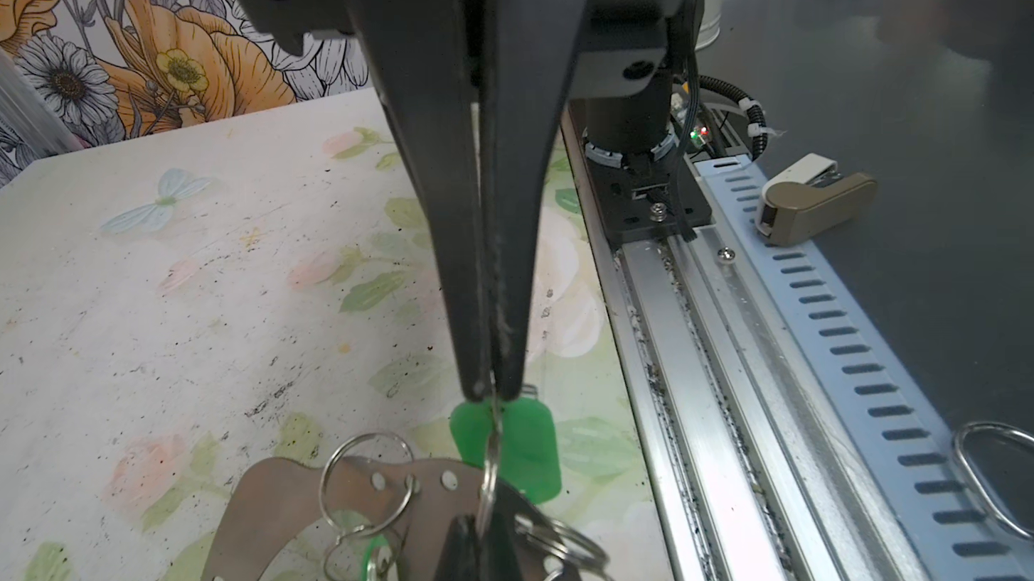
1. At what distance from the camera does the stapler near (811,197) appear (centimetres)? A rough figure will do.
29
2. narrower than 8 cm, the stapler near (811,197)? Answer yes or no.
Yes.
